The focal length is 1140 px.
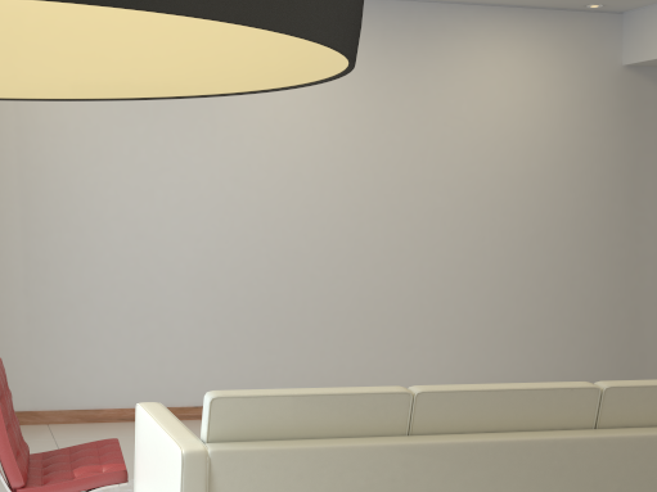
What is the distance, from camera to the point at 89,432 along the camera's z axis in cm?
781

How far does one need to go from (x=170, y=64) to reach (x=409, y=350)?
26.2ft

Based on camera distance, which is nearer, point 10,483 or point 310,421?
point 310,421

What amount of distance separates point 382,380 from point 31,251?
2.85 metres

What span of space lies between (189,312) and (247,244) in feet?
2.18

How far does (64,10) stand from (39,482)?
14.4 ft

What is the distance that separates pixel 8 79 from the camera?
106 cm

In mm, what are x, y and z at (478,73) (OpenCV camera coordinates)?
(1175, -1356, 9026)

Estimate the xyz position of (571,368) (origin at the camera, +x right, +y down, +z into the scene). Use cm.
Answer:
(192, 97, 939)

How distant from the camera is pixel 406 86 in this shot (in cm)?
883

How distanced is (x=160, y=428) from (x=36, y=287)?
3.89 m

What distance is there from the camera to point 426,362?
897 cm

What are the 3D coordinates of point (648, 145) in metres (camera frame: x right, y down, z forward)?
(2.60, -0.83, 9.54)

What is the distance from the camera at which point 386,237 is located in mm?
8825

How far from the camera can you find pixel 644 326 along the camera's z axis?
9590 mm

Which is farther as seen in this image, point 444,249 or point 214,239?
point 444,249

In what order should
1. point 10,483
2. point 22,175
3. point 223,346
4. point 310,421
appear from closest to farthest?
point 310,421
point 10,483
point 22,175
point 223,346

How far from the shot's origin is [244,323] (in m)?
8.49

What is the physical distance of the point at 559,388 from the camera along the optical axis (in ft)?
14.8

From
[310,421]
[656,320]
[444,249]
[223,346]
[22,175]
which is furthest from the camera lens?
[656,320]

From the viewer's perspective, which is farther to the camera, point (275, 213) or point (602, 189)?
point (602, 189)

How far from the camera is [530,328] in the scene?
9258mm

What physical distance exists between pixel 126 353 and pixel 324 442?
168 inches
